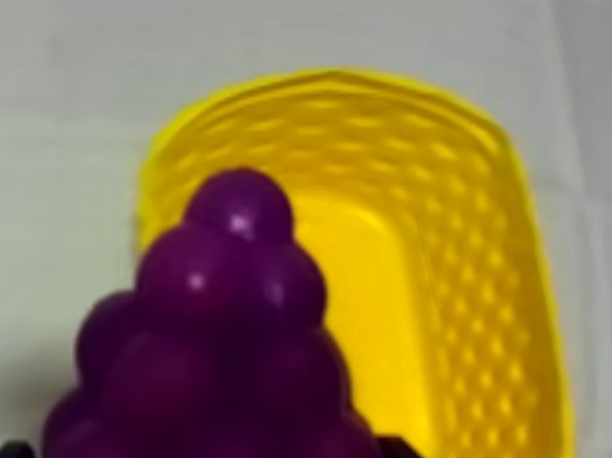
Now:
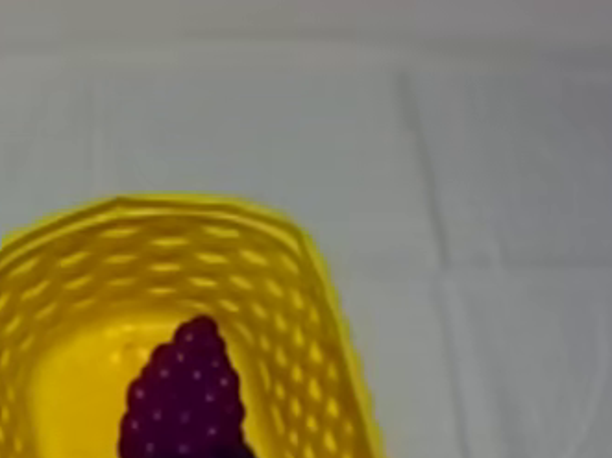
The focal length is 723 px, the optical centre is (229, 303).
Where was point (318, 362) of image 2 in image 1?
[498, 267]
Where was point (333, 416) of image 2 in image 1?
[506, 321]
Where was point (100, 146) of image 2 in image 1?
[268, 12]
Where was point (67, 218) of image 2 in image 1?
[281, 83]
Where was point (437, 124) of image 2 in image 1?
[590, 53]
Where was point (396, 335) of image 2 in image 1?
hidden
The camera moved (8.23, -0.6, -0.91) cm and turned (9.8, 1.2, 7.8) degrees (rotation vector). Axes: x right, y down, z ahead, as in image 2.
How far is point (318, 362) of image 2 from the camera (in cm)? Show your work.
Match in image 1: (498, 267)
Lens distortion: too large to triangulate
Depth ≈ 35.0 cm
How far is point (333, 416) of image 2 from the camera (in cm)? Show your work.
Match in image 1: (506, 321)
Lens distortion: too large to triangulate
Depth ≈ 33.9 cm
